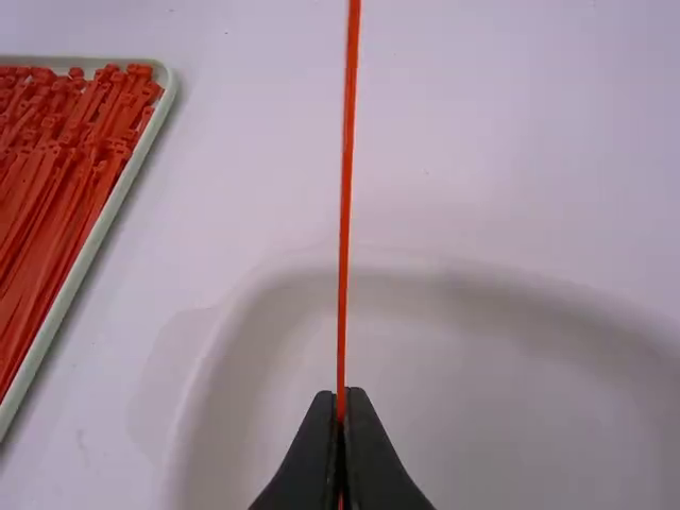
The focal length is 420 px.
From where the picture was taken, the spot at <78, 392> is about 22 centimetres away.
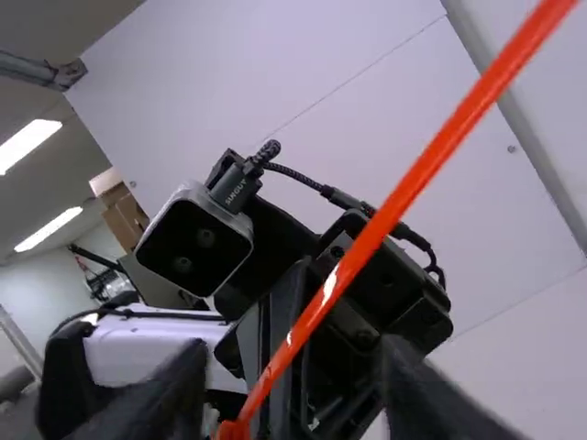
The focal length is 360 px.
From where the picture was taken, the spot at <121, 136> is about 81 centimetres away.
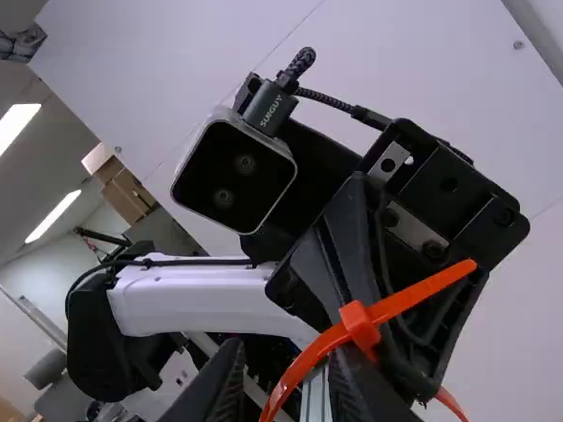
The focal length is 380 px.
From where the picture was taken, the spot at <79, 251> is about 473 centimetres away.
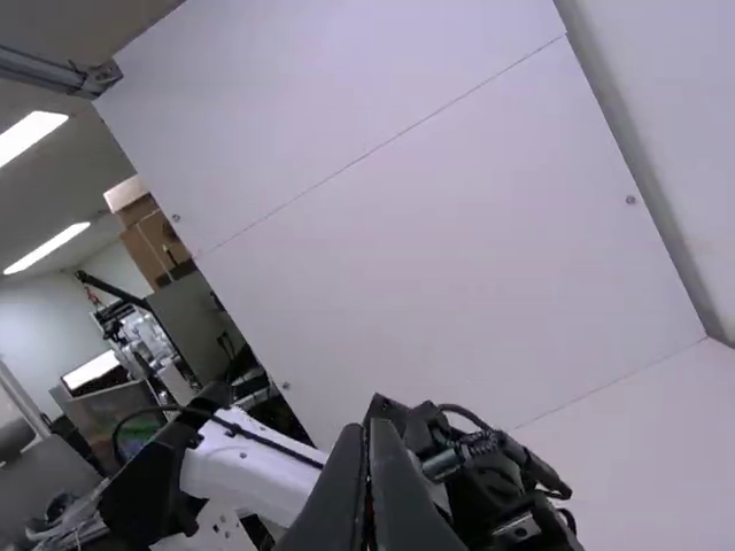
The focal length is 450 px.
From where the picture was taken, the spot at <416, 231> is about 82 centimetres away.
